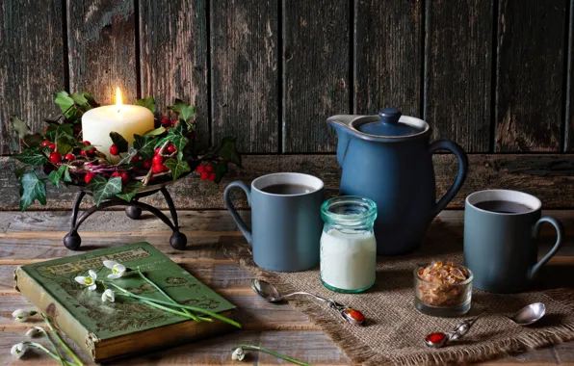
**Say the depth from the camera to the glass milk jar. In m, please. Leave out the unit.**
1.35

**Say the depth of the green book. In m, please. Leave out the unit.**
1.28

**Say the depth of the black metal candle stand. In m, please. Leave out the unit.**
1.59

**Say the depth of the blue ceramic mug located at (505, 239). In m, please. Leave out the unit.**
1.34

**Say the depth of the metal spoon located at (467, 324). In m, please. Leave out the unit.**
1.28

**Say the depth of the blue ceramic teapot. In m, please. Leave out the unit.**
1.41

